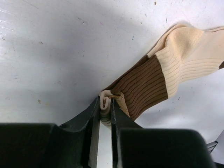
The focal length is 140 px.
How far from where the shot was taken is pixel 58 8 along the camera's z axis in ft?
0.316

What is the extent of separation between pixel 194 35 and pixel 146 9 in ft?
0.260

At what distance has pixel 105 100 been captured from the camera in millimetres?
146

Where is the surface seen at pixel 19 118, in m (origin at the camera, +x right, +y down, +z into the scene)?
(-0.080, 0.029, 0.118)

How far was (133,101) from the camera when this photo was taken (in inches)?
6.52

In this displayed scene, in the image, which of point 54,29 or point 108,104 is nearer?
point 54,29

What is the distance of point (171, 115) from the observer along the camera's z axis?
0.259 m

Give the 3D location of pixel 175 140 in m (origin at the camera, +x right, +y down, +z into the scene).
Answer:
(0.015, 0.013, 0.032)

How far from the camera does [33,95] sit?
0.379 feet

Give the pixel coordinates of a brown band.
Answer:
[147, 84]

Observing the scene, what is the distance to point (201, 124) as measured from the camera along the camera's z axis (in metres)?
0.377

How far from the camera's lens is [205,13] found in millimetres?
175

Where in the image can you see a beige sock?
(185, 52)

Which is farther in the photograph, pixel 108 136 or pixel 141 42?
pixel 108 136

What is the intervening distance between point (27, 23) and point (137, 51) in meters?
0.102

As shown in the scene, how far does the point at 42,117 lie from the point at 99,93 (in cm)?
6.1

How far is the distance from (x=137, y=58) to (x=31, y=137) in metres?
0.137

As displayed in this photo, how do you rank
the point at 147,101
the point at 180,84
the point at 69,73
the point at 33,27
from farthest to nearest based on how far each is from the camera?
the point at 180,84 → the point at 147,101 → the point at 69,73 → the point at 33,27

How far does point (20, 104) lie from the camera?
114 millimetres
